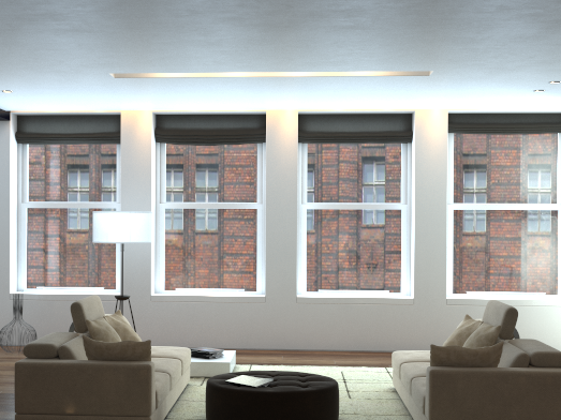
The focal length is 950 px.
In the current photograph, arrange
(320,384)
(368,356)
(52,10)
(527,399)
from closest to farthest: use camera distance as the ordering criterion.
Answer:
(52,10) < (527,399) < (320,384) < (368,356)

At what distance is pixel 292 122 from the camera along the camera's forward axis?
11957 mm

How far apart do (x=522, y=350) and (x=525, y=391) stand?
43 centimetres

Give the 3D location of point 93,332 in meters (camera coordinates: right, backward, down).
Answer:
(-1.50, -7.52, 0.98)

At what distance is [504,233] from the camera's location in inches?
481

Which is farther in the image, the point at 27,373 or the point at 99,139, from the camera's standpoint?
the point at 99,139

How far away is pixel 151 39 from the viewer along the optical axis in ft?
23.6

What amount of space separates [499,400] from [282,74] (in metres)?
3.87

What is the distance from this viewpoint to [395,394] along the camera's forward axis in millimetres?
8844

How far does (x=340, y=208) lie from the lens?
483 inches

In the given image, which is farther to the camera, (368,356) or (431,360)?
(368,356)

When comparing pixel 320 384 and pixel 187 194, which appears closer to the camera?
pixel 320 384

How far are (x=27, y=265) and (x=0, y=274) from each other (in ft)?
1.43

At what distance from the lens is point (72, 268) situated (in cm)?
1231

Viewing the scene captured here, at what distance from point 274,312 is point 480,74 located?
4.32 meters

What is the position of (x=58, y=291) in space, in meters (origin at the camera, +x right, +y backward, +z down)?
(-2.91, -12.30, 1.08)

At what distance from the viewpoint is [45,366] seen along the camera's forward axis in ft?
22.1

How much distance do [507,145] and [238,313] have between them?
402 cm

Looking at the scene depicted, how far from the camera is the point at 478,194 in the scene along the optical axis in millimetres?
12276

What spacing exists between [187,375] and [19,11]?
4083 millimetres

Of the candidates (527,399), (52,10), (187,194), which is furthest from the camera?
(187,194)

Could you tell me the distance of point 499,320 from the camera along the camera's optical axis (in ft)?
25.6

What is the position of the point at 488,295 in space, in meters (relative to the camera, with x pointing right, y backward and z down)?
(2.62, -12.21, 1.08)
